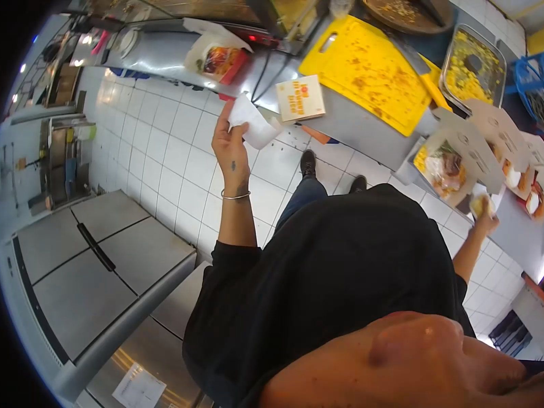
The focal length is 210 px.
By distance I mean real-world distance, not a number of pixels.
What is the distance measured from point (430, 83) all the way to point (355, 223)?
1.511 ft

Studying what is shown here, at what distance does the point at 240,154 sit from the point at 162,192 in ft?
6.355

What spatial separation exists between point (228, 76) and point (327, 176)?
992 mm

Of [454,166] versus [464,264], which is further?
[454,166]

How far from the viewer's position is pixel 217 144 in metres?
0.350

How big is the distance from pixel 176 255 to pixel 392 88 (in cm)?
187.1

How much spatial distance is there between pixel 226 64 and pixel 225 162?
0.370 m

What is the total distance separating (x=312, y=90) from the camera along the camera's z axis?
44.8 cm

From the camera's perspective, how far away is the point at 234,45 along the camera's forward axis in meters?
0.483

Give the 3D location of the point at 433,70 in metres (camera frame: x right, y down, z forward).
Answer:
(0.409, -0.369, 0.343)

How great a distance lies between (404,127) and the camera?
43.0 cm

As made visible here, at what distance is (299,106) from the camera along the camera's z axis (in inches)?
18.51

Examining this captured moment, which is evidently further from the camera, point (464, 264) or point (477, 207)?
point (477, 207)

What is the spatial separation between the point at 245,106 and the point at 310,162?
1.029 meters

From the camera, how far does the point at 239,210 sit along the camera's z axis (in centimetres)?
37.8

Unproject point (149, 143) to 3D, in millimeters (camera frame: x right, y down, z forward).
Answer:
(-1317, -611, 1862)

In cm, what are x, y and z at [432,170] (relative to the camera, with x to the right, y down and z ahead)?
(39.2, -8.5, 40.2)

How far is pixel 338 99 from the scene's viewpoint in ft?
1.553

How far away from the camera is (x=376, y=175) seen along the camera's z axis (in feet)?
4.112

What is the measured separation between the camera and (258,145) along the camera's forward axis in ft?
1.270
